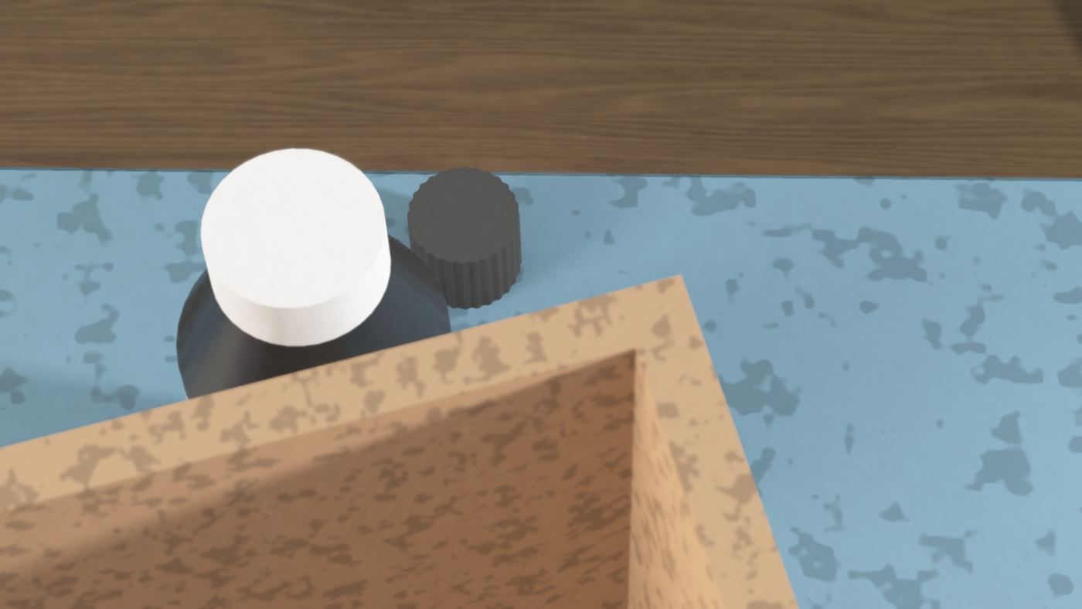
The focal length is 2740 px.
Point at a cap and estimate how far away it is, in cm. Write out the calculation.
Pixel: (467, 235)
Opposite edges: (459, 168), (471, 307)
Size in the image = sqrt((471 - 459)**2 + (307 - 168)**2) = 140 px
Actual size ~ 3.0 cm
Depth = focal length * actual size / size in the image = 2740 * 3.0 / 140 = 58.7 cm
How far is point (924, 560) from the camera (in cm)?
55.1
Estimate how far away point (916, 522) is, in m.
0.56
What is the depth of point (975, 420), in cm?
56.6
